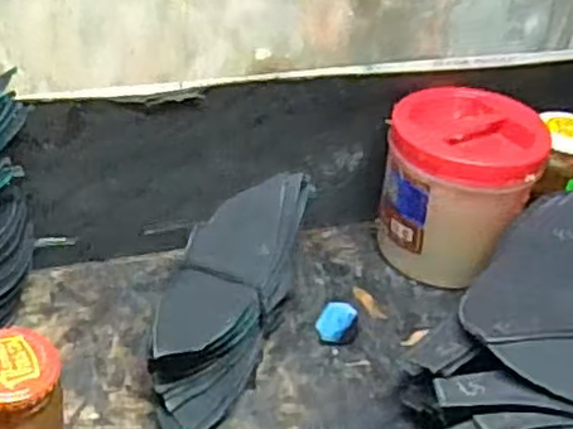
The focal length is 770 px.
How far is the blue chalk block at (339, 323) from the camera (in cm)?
61.0
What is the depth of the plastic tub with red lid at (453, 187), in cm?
66.1
